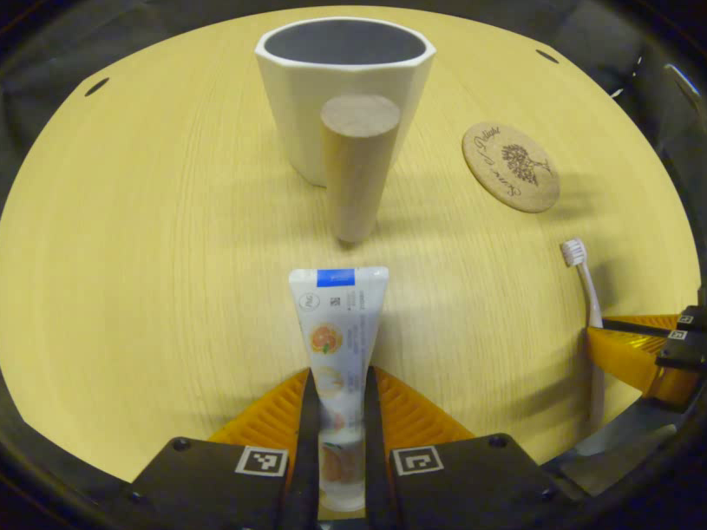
How far does the spot at (x=499, y=336) lie from the point of view of this shot?
Answer:
6.6 inches
Work out which of the spot at (x=342, y=107) and the spot at (x=456, y=186) is closer to the camera.
Answer:
the spot at (x=342, y=107)
Is the spot at (x=451, y=448) less than 1 inch away from where the picture was taken? (yes/no)
Answer:
no
Which has the lower depth value, the spot at (x=529, y=232) or the spot at (x=372, y=85)?
Answer:
the spot at (x=372, y=85)
Estimate the camera's range to the spot at (x=346, y=179).
Answer:
4.0 inches
Between the spot at (x=529, y=232) and the spot at (x=451, y=448), how far is it?
Answer:
7.2 inches
